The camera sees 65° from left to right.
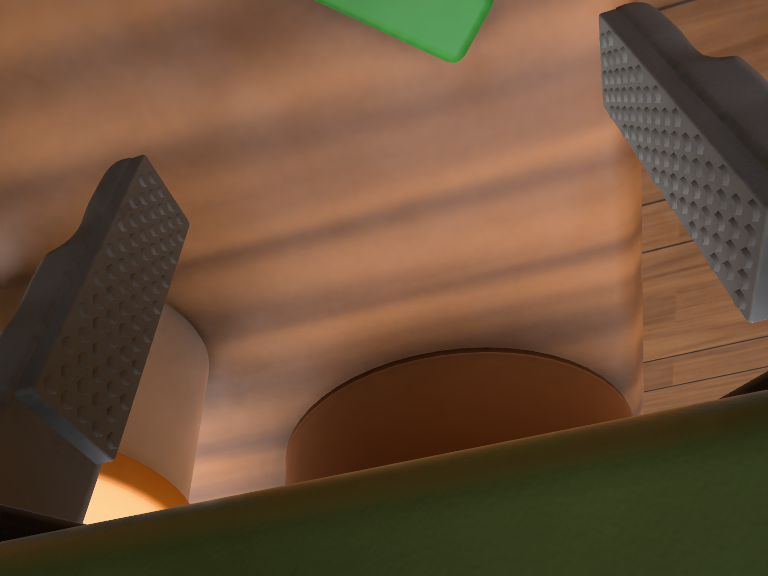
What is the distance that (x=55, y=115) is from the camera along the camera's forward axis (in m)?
0.181

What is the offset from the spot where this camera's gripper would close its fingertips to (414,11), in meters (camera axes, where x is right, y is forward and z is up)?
(0.011, 0.014, 0.034)

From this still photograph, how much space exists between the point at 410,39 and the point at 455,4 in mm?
14

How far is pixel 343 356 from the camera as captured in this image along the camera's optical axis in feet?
0.854

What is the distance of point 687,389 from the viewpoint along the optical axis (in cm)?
166.0

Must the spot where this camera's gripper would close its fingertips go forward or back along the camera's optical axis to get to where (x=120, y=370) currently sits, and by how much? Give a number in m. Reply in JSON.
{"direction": "back", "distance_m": 0.027}

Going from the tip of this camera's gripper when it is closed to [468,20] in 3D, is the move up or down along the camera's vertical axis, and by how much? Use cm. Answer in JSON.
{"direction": "up", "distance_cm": 3.3}

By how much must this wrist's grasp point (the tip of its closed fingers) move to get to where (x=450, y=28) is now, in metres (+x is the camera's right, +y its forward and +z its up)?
(0.020, 0.017, 0.031)

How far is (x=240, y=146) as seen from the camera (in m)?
0.190

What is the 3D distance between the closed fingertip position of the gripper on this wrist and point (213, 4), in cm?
6.1

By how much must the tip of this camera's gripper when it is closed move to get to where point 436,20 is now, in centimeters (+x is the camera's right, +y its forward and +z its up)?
(1.7, 1.5, 3.3)

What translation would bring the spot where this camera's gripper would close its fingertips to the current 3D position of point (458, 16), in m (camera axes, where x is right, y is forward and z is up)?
(0.022, 0.015, 0.033)

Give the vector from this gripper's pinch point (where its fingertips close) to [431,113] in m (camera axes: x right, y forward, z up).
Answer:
(0.017, 0.044, 0.017)

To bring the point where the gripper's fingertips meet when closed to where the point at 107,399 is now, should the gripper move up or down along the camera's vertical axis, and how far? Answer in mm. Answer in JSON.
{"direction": "down", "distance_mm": 57}

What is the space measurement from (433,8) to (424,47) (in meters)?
0.010

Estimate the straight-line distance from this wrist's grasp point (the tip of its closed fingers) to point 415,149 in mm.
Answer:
54

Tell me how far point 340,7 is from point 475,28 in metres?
0.036

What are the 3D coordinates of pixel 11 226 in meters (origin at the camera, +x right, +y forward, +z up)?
(-0.127, 0.207, 0.021)

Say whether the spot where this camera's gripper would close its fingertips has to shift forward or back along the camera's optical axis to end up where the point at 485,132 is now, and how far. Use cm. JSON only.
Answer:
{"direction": "forward", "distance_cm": 4.9}

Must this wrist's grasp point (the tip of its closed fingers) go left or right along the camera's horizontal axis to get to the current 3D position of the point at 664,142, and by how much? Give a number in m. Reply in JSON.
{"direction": "right", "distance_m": 0.051}
